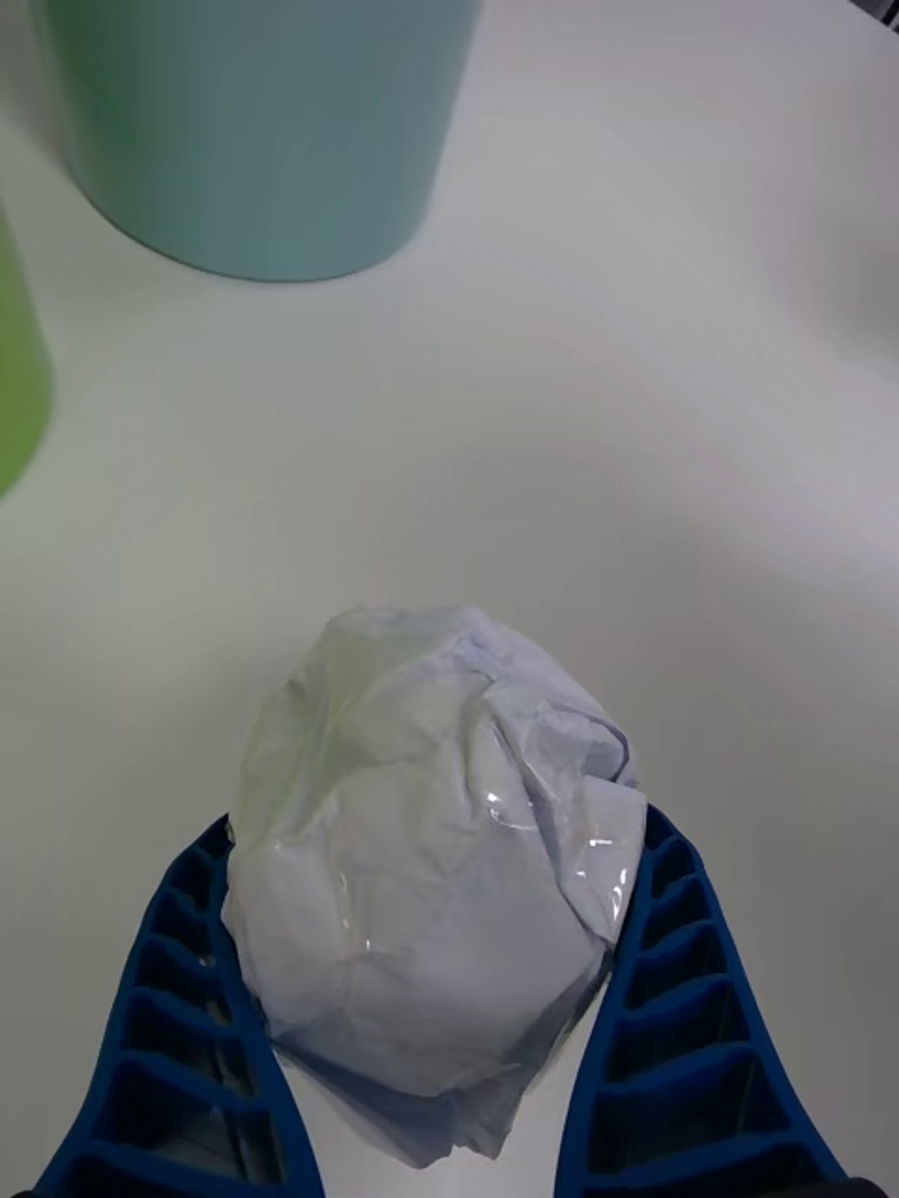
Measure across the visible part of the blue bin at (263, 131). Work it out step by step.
Real size ≈ 16.3 cm
Edge pixels: (40, 141), (444, 141)
Size in pixels = 444 - 40 = 404 px
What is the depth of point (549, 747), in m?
0.11
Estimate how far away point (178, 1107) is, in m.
0.09
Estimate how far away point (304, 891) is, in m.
0.10
